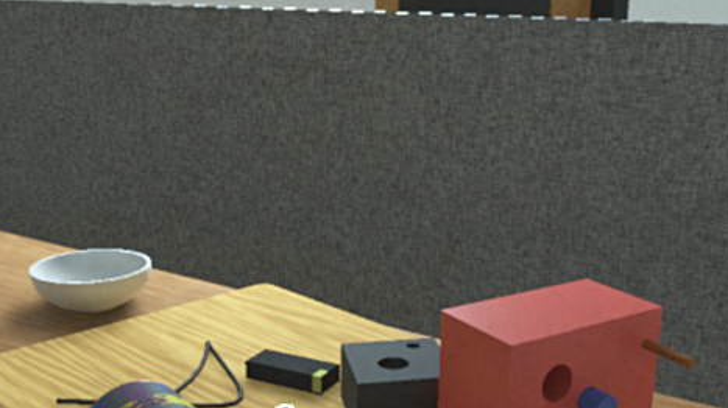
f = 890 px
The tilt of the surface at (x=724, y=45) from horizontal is 90 deg.
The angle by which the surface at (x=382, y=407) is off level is 90 deg.
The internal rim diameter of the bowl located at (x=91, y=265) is 0.11 metres.
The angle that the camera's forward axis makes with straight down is 77 deg.
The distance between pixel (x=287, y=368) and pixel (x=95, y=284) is 0.24 metres.
